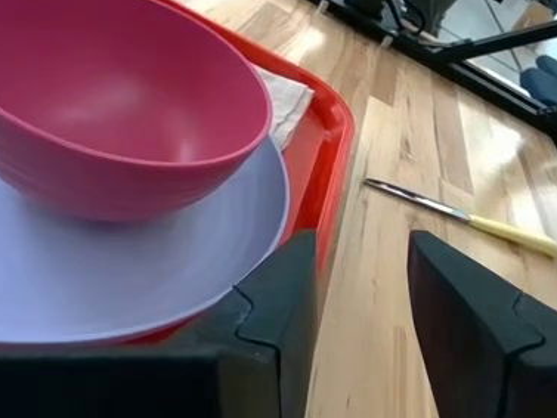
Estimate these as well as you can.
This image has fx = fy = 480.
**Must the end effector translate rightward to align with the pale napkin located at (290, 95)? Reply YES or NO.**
NO.

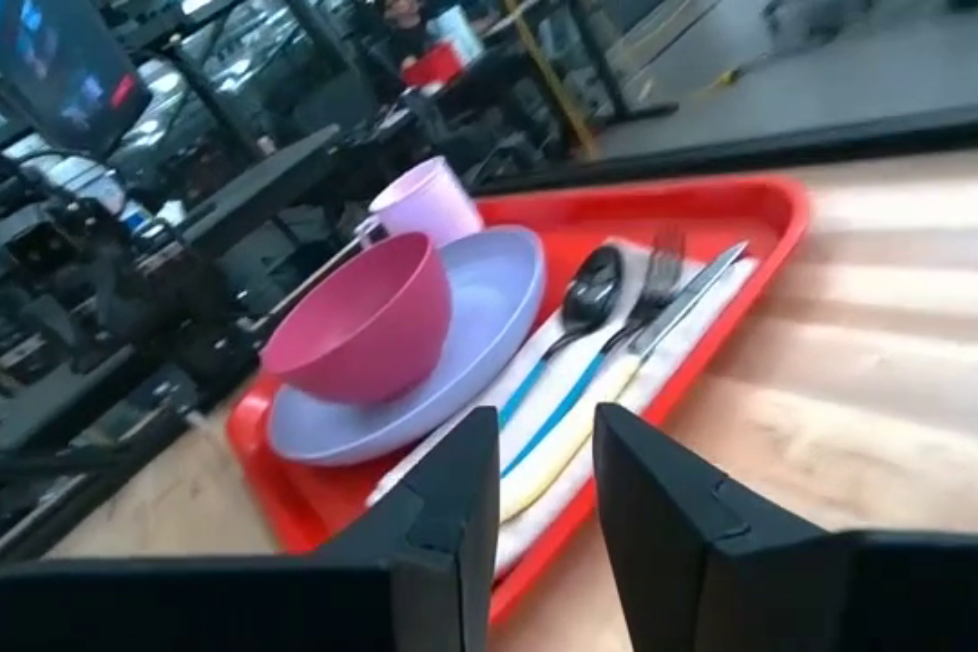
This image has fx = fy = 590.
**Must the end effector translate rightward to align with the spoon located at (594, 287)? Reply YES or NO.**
YES.

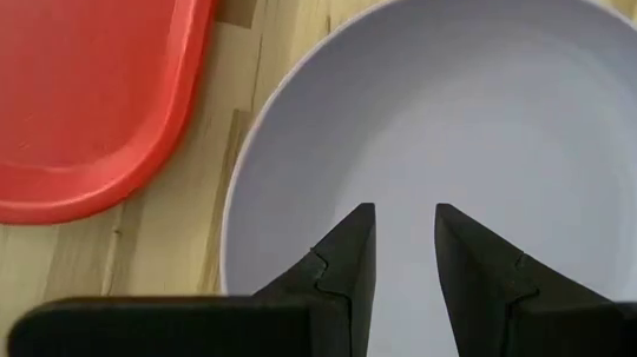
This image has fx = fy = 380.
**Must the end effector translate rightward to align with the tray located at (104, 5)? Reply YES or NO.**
NO.

